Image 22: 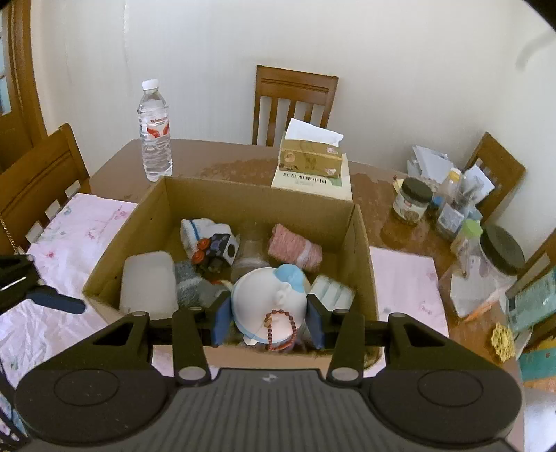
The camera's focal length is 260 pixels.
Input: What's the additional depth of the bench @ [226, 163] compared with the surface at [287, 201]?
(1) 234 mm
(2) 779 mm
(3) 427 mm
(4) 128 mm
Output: 1
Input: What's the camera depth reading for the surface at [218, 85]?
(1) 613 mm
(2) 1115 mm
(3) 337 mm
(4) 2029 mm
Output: 2
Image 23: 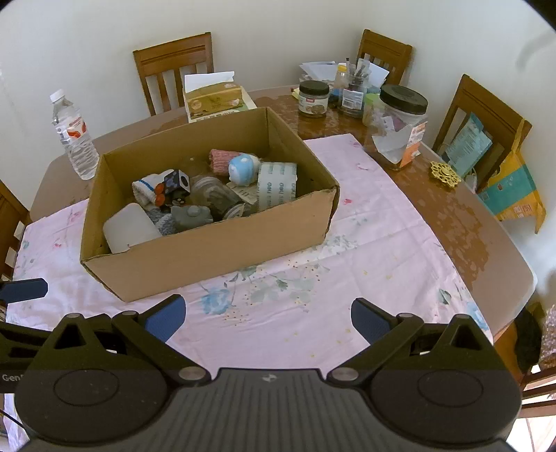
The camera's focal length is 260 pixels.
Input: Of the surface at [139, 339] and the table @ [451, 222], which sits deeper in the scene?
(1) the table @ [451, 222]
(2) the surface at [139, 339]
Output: 1
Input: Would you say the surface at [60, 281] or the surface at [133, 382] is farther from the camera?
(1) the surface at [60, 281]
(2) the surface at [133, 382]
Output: 1
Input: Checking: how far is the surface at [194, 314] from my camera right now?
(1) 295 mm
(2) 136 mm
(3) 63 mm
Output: 1
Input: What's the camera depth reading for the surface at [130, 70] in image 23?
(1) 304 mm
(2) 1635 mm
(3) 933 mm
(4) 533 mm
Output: 3
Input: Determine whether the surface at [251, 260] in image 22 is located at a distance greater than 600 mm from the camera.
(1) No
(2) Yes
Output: 1
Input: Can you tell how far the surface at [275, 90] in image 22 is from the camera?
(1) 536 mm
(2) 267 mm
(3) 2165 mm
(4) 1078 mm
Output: 4
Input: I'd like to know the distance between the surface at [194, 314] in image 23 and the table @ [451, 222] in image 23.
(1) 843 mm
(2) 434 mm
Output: 2
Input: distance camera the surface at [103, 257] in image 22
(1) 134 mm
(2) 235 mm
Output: 2
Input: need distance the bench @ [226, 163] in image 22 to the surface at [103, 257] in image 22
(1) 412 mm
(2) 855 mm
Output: 1
